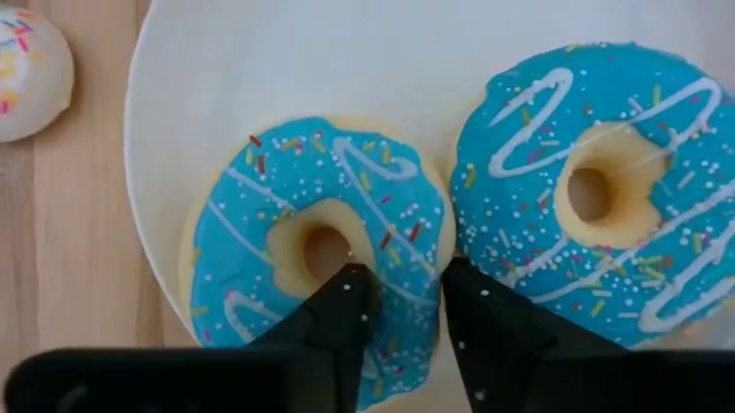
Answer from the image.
Operator: Given that the blue donut at (634, 291) won't move, must the small white donut at (37, 63) go left or right to reach it?
Robot: right
Operator: The direction from the small white donut at (37, 63) to the blue donut at (634, 291) in the image: down or up?
Robot: down
Operator: versus the small white donut at (37, 63), is the blue donut at (634, 291) farther or closer in camera depth?
Robot: closer
